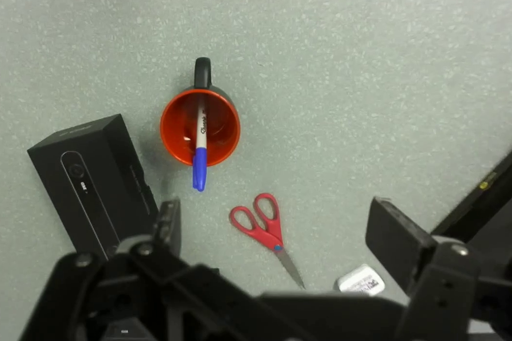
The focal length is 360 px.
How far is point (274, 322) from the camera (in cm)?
7.5
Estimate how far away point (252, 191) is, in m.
0.505
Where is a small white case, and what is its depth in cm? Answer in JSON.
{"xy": [362, 280], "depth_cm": 53.1}
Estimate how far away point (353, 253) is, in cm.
53.1
